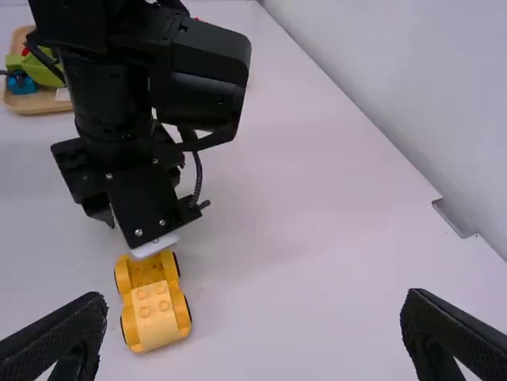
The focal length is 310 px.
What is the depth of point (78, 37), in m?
0.17
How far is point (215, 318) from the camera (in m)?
0.31
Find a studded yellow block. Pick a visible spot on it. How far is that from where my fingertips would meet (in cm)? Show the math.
Where the fingertips would meet: pixel (256, 308), depth ≈ 9.5 cm
Studded yellow block: pixel (155, 315), depth ≈ 26.4 cm
Forward = object depth − fingertip depth = 26.4 − 9.5 = 16.9 cm
Right of the fingertips ≈ -8.5 cm
Down from the fingertips ≈ 6.9 cm
Straight-line distance = √(forward² + right² + down²) = √(16.9² + (-8.5)² + 6.9²) = 20.1 cm
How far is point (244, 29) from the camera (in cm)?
72.2
